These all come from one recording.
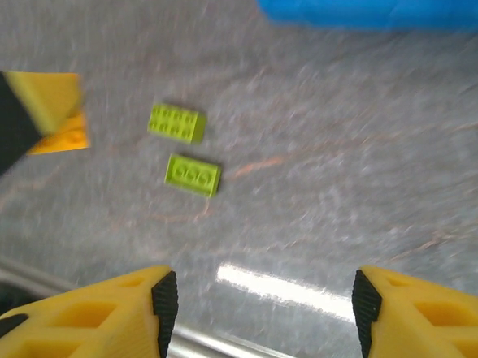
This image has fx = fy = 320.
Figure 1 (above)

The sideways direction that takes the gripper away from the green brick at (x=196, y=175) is right.
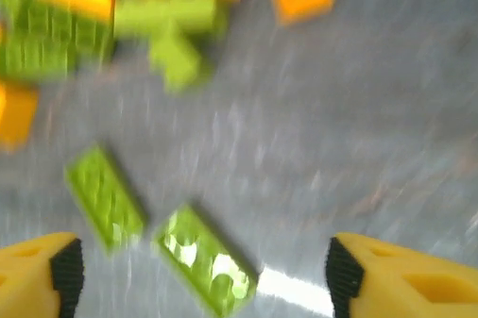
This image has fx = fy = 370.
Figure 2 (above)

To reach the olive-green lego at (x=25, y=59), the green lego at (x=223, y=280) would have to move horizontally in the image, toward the left.
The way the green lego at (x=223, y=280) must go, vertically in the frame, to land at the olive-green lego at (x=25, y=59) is up.
